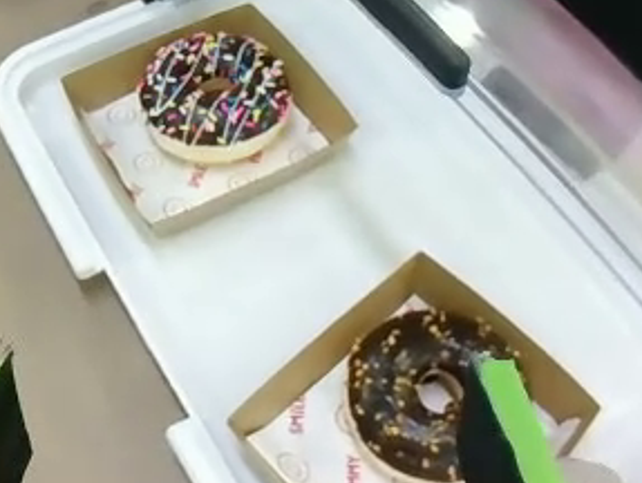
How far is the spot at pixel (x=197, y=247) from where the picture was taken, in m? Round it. about 0.46 metres
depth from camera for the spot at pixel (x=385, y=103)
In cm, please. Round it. about 53 centimetres
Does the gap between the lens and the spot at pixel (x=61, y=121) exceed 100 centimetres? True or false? false
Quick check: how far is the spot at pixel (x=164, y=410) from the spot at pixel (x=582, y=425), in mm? about 217 millimetres
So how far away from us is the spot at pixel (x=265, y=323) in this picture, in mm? about 442 millimetres
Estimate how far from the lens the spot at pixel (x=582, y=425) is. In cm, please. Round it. about 40 centimetres
